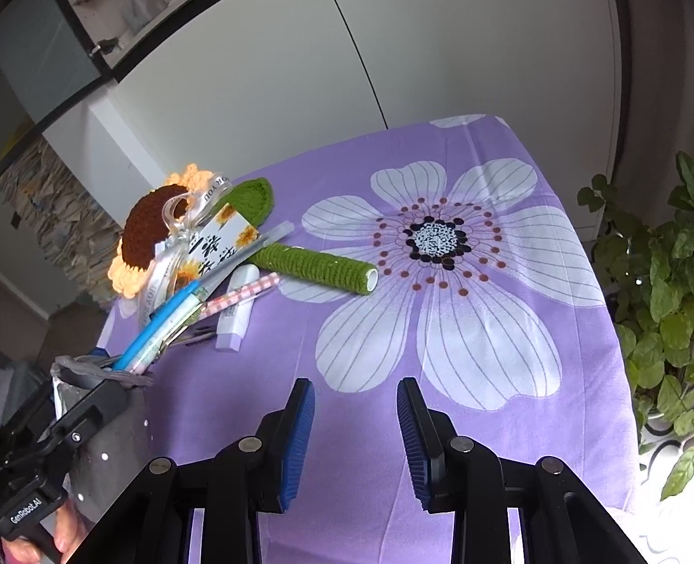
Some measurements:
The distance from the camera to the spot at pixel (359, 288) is 208 mm.
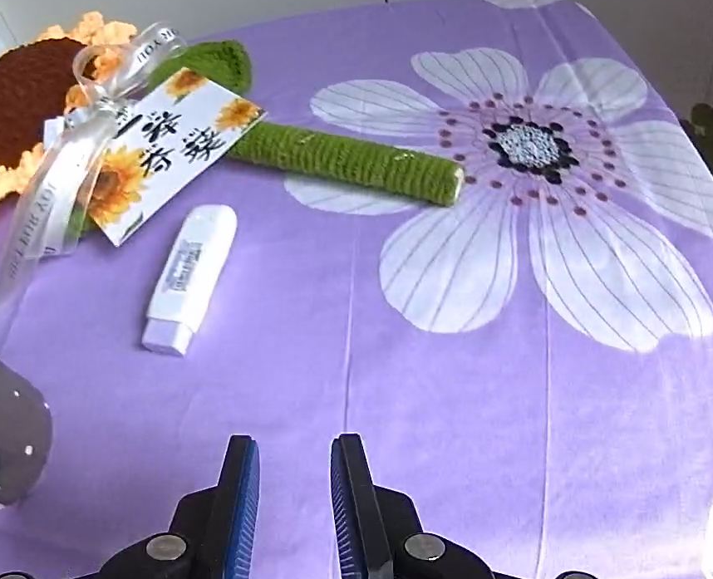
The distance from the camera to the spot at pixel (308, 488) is 174 mm.
